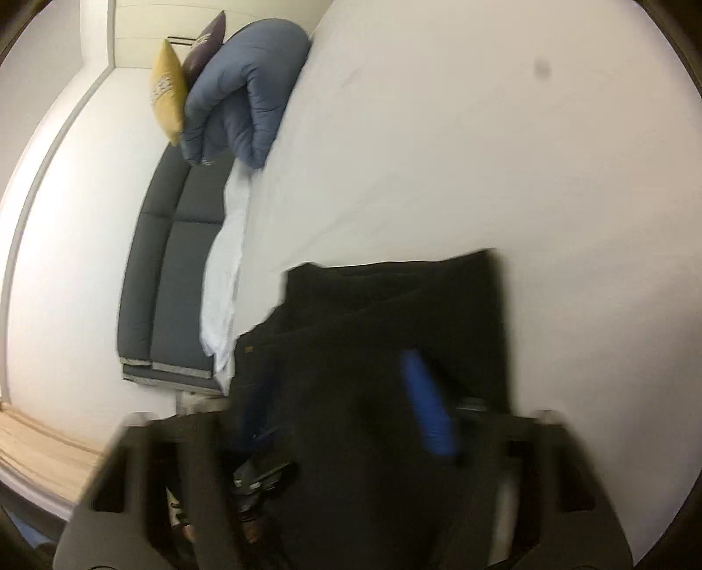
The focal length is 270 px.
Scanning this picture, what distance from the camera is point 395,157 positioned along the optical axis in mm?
214

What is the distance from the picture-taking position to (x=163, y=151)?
4.940ft

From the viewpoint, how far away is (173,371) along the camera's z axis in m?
1.300

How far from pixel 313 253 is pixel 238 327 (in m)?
0.622

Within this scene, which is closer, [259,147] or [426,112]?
[426,112]

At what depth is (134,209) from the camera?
1397mm

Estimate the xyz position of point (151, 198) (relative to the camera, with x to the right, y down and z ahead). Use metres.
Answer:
(-1.302, -0.588, 1.418)

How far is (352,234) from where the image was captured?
0.855ft

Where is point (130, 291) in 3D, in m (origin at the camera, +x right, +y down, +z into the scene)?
(-1.305, 0.034, 1.282)

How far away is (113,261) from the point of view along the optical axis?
128.3 centimetres

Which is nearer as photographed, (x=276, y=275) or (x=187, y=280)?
(x=276, y=275)

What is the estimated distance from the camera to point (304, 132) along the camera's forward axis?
0.506 m

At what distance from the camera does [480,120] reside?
13.2cm

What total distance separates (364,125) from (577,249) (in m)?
0.267

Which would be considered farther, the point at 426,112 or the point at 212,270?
the point at 212,270

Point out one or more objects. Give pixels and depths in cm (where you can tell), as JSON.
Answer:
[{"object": "yellow pillow", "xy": [169, 92], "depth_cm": 66.0}, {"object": "pants", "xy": [395, 316]}, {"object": "dark grey sofa", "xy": [171, 263], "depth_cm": 143.8}]

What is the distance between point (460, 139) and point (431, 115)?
0.046 m

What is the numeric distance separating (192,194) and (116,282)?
779 millimetres
